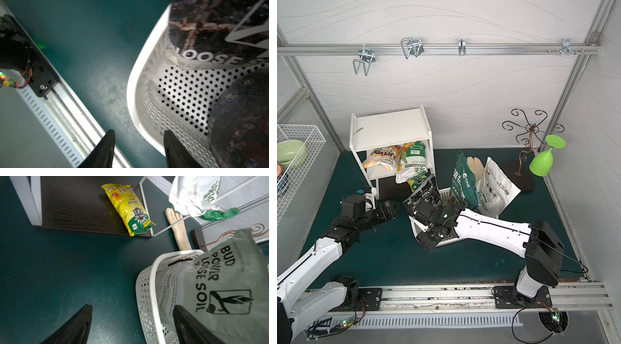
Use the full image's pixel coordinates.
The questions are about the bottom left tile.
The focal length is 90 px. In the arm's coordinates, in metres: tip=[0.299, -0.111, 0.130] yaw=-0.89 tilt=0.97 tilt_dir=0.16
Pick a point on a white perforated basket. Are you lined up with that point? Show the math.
White perforated basket: at (145, 286)
Where the gripper would land if it went straight down: (98, 301)
Offset right in the image ≈ 0.072 m
Offset up in the image ≈ 0.027 m
Image right, in the arm's axes = (cos(yaw), sin(yaw)) = (cos(-0.89), sin(-0.89)) = (0.629, -0.777)
Image up, in the arm's axes = (-sin(yaw), cos(yaw)) = (0.777, 0.629)
Move = offset right · image right + offset up · image up = 0.072 · (0.629, -0.777) + 0.027 · (0.777, 0.629) = (0.066, -0.039) m
New position = tip + move = (0.299, -0.111) + (0.066, -0.039) = (0.365, -0.150) m
Length of the move = √(0.066² + (-0.039)²) = 0.077 m
Lined up (within 0.02 m)? 0.077 ≥ 0.02, so no
